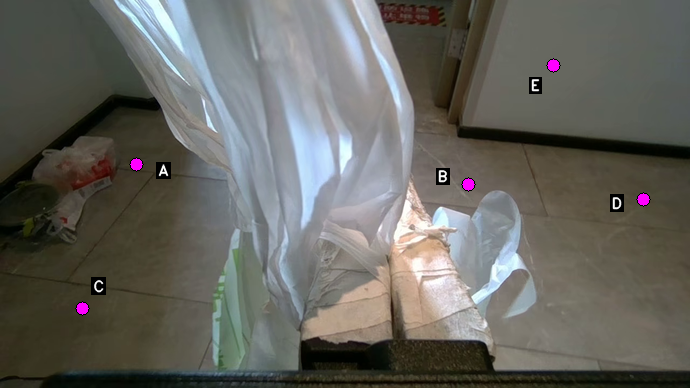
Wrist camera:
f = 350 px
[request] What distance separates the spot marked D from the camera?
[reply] 41.8 inches.
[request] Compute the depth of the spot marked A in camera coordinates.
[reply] 44.9 inches.
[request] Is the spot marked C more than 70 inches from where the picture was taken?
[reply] No.
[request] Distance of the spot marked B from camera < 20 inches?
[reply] No.
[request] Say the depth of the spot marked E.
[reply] 41.8 inches.
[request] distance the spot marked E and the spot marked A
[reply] 53.5 inches.
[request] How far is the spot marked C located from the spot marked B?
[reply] 42.1 inches.
